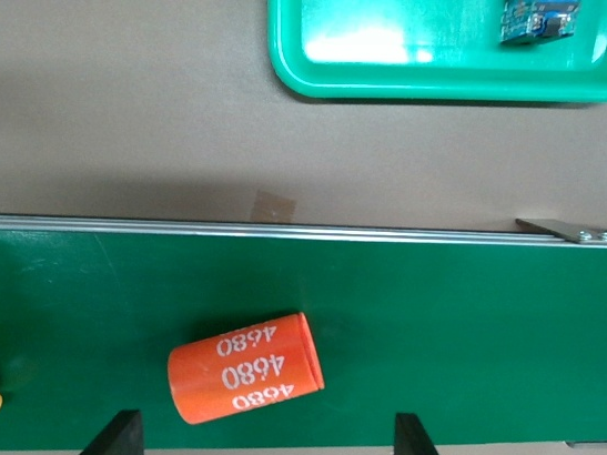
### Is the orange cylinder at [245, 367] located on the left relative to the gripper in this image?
yes

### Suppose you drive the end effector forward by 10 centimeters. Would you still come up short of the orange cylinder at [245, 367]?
no

